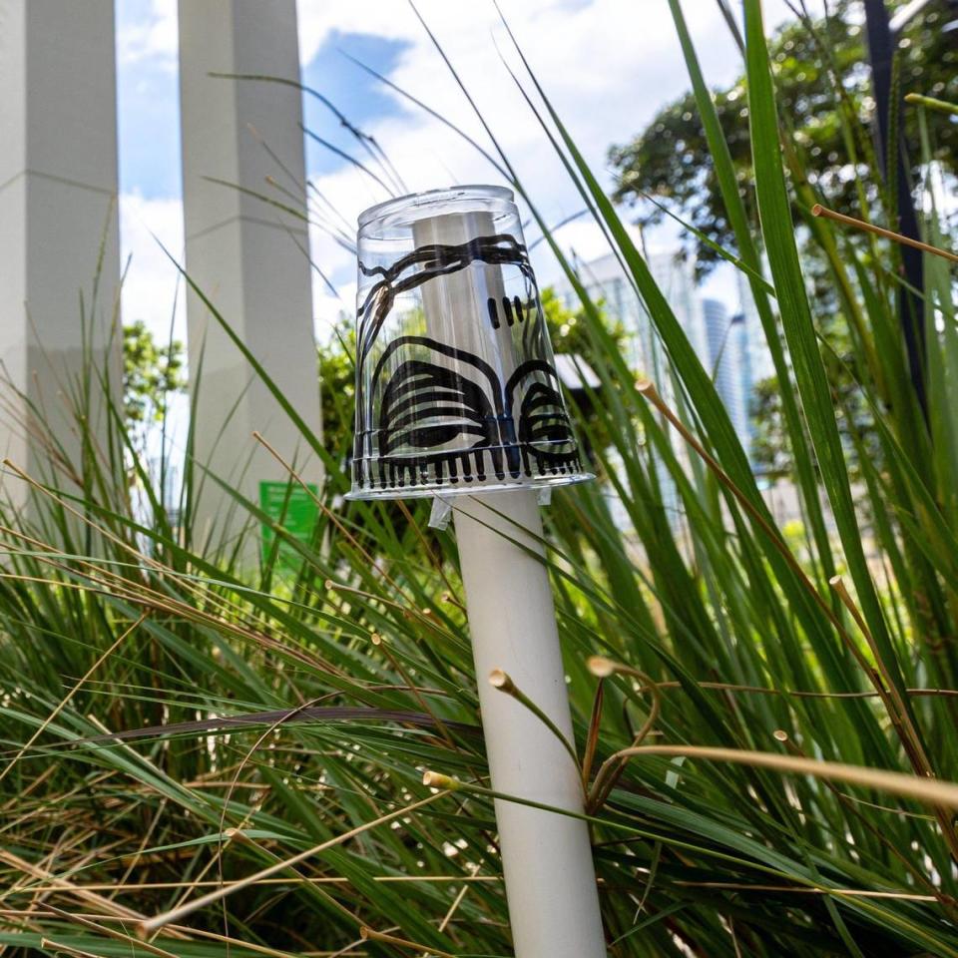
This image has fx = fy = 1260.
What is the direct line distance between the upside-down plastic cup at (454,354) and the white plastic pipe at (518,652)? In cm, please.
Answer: around 11.2 centimetres
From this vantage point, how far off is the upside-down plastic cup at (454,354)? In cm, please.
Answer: around 46.8 centimetres
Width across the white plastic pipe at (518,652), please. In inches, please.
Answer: around 1.2 inches
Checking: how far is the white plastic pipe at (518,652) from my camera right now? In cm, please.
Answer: around 45.8 centimetres
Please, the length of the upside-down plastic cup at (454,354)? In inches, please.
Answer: around 4.5 inches
